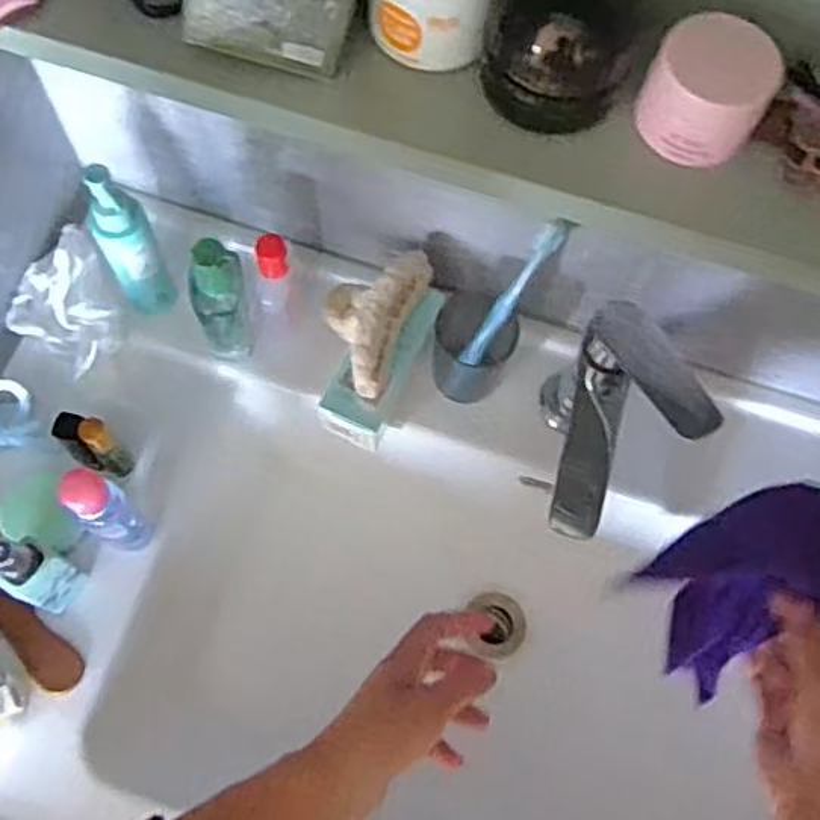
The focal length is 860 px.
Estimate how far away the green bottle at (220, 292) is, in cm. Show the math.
Edge pixels: (208, 238), (230, 359)
Physical size: about 9.1 cm
Size in the image = sqrt((230 - 208)^2 + (359 - 238)^2) = 123 px
Distance = focal length * physical size / size in the image = 860 * 9.1 / 123 = 63.6 cm
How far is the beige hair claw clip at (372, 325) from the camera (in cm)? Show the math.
Edge pixels: (420, 249), (355, 393)
Physical size: about 12.0 cm
Size in the image = sqrt((420 - 355)^2 + (393 - 249)^2) = 158 px
Distance = focal length * physical size / size in the image = 860 * 12.0 / 158 = 65.3 cm
